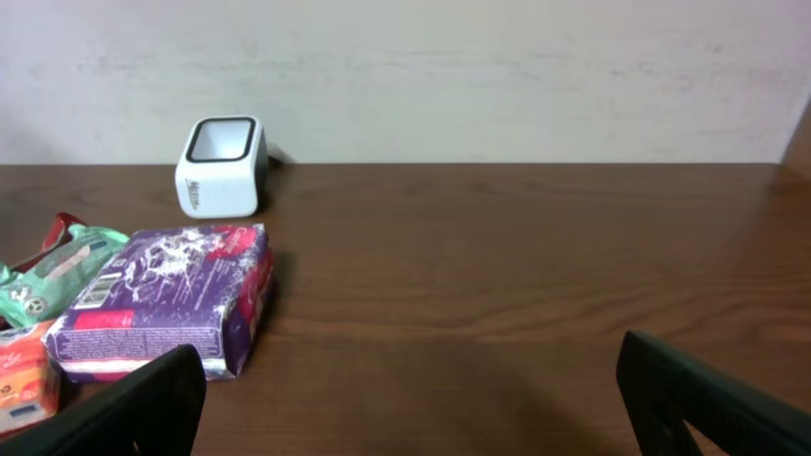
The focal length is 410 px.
Would a small pan to the left move the mint-green pouch @ <41, 290> closer to the edge of the picture?
no
Tapping the purple package @ <175, 291> on its left side as the camera sees it: will that move the purple package @ <175, 291> away from the mint-green pouch @ <41, 290>?
yes
